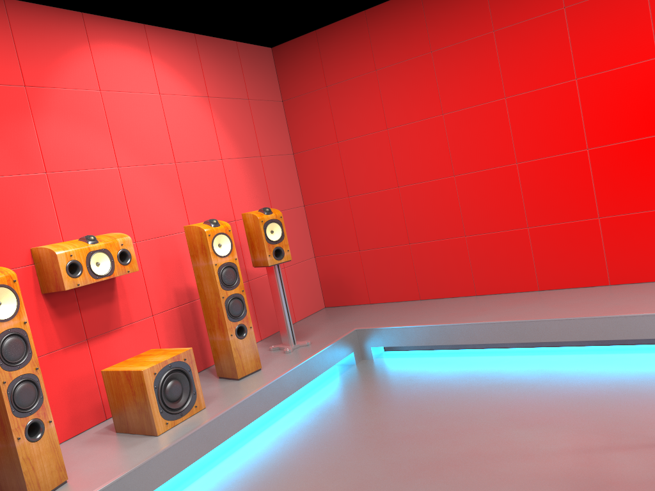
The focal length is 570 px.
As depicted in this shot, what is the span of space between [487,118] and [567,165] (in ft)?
2.28

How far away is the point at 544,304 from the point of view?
156 inches

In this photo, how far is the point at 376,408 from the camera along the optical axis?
3.38m

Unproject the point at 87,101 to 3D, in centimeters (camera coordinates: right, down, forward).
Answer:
(-151, -90, 356)

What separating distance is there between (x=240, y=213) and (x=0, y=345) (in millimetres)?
2417

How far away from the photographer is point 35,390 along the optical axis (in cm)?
252

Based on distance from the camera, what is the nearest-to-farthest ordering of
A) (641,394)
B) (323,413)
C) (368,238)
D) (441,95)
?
(641,394), (323,413), (441,95), (368,238)

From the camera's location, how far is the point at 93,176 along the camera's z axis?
11.6 feet

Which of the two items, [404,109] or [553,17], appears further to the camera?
[404,109]

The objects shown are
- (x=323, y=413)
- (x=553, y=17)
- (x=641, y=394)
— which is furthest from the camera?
(x=553, y=17)

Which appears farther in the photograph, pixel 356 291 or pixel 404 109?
pixel 356 291

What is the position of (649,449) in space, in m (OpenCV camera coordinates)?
(1.34, 0.85, 2.35)

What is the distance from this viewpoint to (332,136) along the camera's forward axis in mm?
5105

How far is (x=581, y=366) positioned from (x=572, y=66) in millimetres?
2081

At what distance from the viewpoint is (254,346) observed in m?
3.76

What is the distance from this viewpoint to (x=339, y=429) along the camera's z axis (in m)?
3.18

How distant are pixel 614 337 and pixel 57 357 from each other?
326 cm

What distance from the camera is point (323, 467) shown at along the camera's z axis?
278 centimetres

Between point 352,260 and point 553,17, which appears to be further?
point 352,260

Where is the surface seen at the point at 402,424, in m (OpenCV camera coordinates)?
(0.40, 0.97, 3.08)

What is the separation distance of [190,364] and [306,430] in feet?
2.52

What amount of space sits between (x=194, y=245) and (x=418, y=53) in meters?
2.39

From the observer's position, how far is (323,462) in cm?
283
